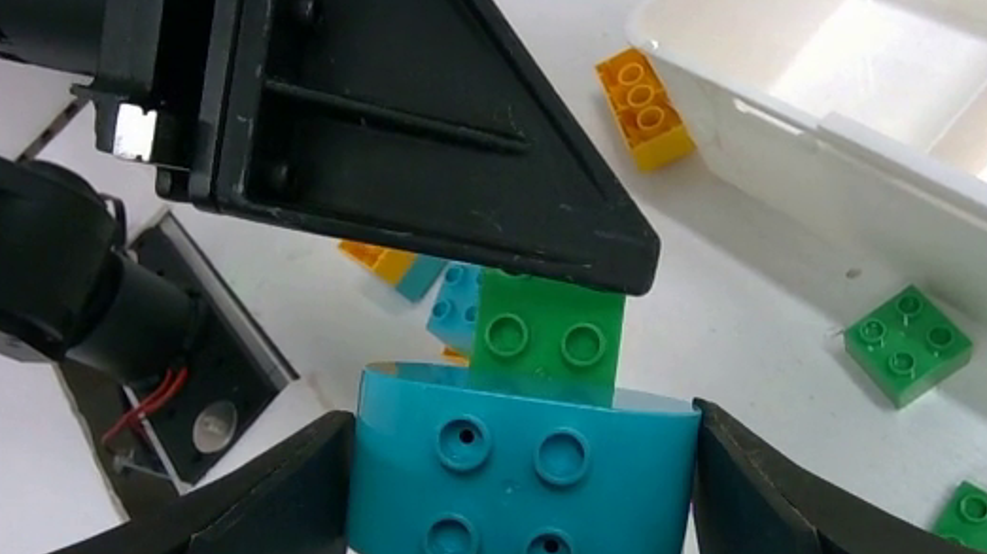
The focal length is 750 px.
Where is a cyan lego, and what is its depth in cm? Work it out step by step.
Location: (528, 490)
Endpoints: (355, 460), (686, 505)
Size in pixels = sqrt((686 - 355)^2 + (505 - 460)^2) = 334 px
Real size: about 5.5 cm
Distance from the camera = focal length * real size / size in pixels = 750 * 5.5 / 334 = 12.4 cm
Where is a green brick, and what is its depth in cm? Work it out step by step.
Location: (910, 348)
Endpoints: (867, 374), (946, 319)
Size in pixels = sqrt((946 - 867)^2 + (374 - 319)^2) = 96 px
Real size: about 3.4 cm
Distance from the camera = focal length * real size / size in pixels = 750 * 3.4 / 96 = 26.6 cm
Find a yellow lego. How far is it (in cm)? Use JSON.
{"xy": [657, 140], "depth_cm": 34.9}
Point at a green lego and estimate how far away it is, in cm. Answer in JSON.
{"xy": [976, 520], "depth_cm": 24.5}
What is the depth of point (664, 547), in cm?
12.1
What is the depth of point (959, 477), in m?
0.263
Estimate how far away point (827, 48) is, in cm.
35.6
